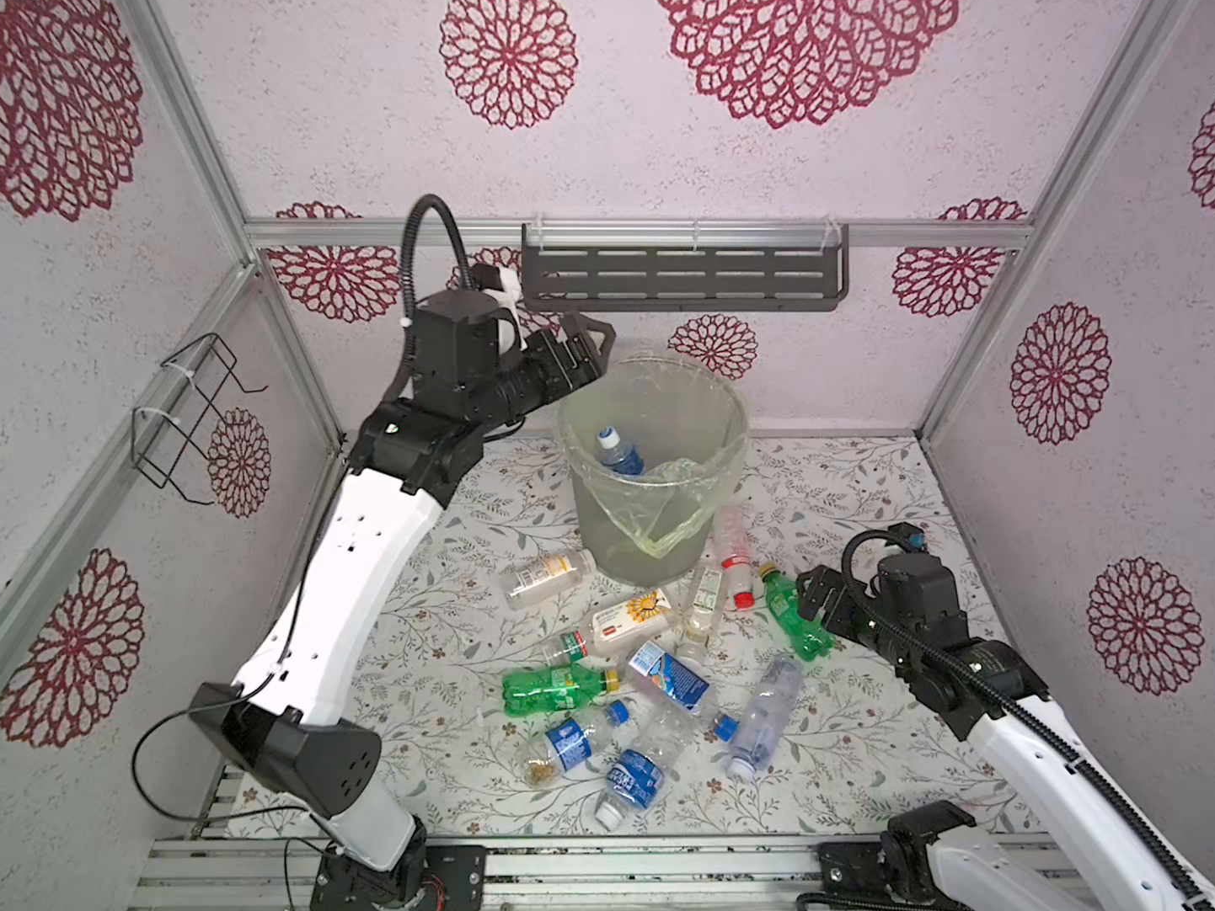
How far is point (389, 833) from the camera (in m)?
0.619
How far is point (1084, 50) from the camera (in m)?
0.784
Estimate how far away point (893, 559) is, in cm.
61.8
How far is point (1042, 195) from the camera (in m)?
0.912
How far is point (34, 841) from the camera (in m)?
0.620
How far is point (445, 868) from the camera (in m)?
0.755
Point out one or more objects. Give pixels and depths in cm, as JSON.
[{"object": "grey mesh waste bin", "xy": [602, 549], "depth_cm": 100.1}, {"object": "white bottle red cap", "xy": [732, 521], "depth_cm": 103.9}, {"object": "green soda bottle yellow cap", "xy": [568, 685], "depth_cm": 85.3}, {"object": "pepsi bottle blue cap", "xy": [566, 744], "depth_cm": 80.5}]
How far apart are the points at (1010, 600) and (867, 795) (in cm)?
45.9
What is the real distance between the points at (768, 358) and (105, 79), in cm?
100.3
